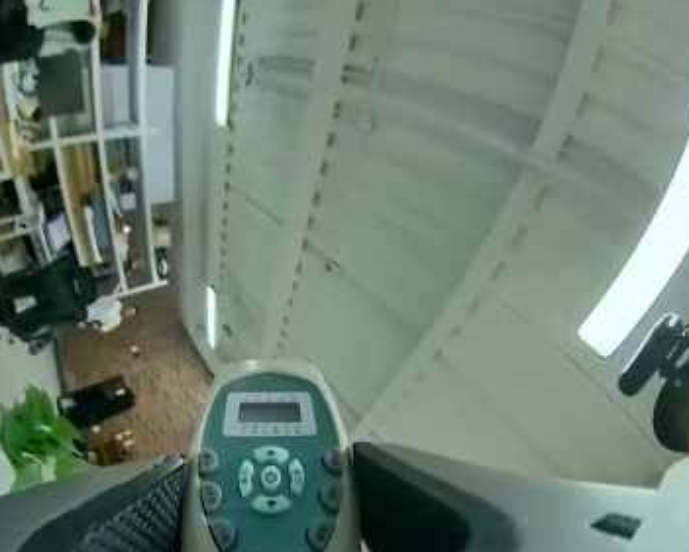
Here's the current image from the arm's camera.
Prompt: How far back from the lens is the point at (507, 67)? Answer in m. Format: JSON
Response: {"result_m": 1.40}

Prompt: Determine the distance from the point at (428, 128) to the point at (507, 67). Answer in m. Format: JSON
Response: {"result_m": 0.57}

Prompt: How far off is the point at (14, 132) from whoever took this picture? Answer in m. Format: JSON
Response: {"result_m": 1.05}

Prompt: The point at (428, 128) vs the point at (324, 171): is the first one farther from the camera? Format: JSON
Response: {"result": false}

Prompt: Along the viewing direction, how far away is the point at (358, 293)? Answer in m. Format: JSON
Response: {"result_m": 2.54}

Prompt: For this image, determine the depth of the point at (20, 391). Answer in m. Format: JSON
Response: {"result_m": 1.63}

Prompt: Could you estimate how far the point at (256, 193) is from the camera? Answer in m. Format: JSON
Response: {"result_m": 3.17}

